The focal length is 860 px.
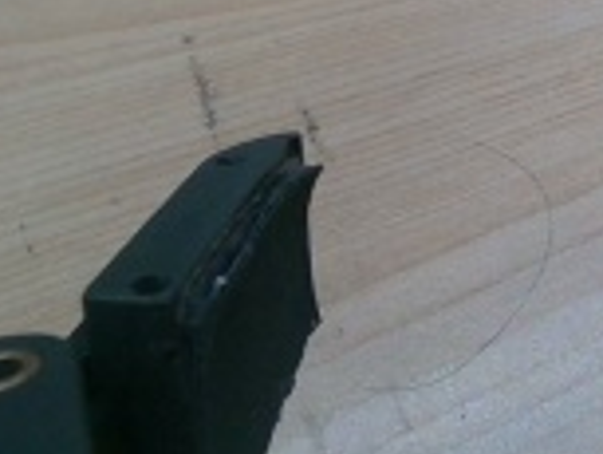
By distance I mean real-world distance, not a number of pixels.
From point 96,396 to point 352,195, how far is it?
4.71 inches

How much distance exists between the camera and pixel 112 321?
2.88 inches

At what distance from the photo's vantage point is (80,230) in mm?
194

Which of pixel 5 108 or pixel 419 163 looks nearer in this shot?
pixel 419 163

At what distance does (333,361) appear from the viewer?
173mm

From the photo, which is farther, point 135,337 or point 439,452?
point 439,452

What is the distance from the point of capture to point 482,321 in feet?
0.562

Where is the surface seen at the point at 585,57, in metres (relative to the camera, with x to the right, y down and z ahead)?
(0.069, -0.041, 0.199)

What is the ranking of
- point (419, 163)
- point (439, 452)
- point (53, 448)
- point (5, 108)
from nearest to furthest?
point (53, 448) → point (439, 452) → point (419, 163) → point (5, 108)

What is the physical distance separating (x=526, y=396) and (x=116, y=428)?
0.346ft

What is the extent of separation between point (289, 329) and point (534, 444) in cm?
8.3

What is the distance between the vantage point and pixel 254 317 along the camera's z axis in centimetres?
8.5

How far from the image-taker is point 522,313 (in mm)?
171

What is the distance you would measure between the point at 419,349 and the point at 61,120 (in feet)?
0.325

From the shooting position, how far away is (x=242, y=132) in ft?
0.661

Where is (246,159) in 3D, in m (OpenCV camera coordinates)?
(-0.005, -0.007, 0.096)

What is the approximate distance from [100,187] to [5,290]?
2.8 centimetres

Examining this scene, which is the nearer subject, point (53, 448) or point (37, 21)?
point (53, 448)

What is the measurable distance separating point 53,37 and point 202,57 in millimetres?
38

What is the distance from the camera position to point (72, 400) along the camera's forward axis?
0.224 ft

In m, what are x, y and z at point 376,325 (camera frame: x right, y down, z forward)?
(0.016, 0.020, 0.175)

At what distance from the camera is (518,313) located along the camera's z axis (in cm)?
17.1

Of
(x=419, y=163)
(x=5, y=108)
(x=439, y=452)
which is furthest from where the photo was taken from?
(x=5, y=108)
